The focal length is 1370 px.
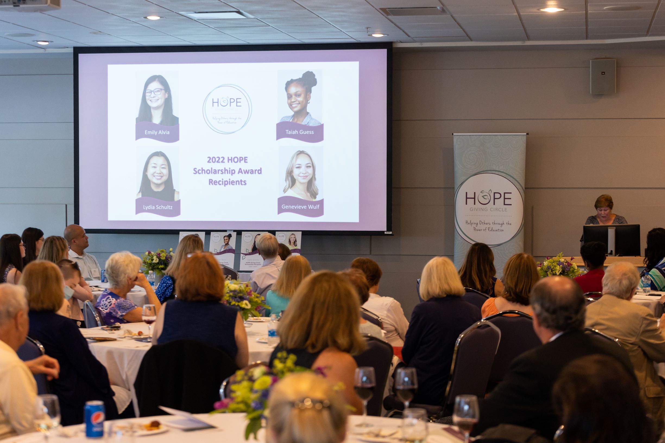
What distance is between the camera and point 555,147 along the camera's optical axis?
17172mm

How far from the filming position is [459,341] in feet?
23.4

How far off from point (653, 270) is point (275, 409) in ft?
34.5

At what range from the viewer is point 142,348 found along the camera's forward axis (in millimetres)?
7945

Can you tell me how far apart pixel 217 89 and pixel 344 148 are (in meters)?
1.89

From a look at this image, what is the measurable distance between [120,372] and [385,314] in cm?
183

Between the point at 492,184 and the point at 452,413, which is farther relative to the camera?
the point at 492,184

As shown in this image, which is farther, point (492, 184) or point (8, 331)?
point (492, 184)

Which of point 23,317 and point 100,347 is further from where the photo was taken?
point 100,347

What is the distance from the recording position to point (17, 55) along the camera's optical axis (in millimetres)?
18875

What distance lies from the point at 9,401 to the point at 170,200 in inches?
525

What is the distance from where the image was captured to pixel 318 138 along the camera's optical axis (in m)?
17.5

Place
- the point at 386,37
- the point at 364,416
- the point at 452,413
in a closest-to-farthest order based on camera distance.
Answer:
1. the point at 364,416
2. the point at 452,413
3. the point at 386,37

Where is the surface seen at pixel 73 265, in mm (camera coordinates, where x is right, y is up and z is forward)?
(-2030, -348, 10719)

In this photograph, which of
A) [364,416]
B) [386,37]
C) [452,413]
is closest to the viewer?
[364,416]

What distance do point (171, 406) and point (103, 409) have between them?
5.80 feet

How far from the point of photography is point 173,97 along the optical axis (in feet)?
58.9

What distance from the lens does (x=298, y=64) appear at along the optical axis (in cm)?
1747

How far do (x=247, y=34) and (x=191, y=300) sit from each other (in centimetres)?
989

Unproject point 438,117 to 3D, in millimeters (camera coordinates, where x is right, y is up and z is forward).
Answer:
(1364, 1335, 17578)

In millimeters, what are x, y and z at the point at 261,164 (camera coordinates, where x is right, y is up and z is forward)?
(-924, 739, 17766)

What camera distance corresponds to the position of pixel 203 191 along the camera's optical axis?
17.9m

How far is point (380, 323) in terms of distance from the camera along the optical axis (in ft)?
26.0
